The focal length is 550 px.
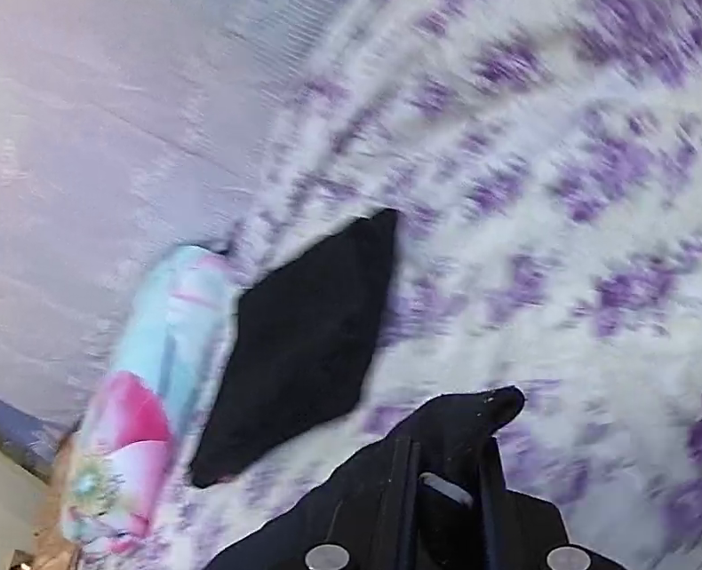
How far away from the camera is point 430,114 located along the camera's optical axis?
413mm

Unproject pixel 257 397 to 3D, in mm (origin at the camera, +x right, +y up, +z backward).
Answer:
(-80, -92, -447)

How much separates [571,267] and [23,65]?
0.769 metres

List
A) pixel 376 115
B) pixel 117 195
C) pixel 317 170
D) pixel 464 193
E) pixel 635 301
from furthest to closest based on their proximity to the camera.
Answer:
pixel 117 195, pixel 317 170, pixel 376 115, pixel 464 193, pixel 635 301

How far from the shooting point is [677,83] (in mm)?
245

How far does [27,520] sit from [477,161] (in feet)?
6.866

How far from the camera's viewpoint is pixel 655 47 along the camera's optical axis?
25.8 centimetres

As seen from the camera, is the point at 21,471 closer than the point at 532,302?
No

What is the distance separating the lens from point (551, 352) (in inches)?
9.05

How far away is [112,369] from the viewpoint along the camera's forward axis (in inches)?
28.23

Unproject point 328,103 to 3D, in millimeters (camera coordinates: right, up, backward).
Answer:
(-26, 175, -512)

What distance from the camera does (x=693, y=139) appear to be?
225 millimetres

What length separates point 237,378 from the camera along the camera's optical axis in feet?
1.712

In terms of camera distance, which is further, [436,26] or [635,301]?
[436,26]

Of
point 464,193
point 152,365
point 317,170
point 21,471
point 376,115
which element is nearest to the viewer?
point 464,193

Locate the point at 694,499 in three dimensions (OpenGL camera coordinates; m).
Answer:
(0.102, -0.066, -0.133)

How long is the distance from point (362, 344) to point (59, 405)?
118.6cm

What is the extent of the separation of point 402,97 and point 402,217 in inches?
3.89

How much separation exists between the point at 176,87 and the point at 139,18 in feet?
0.337

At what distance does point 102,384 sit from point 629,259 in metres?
0.745

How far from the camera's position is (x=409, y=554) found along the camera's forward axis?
0.081 meters

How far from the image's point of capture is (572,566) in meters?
0.069

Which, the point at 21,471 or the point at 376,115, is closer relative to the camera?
the point at 376,115
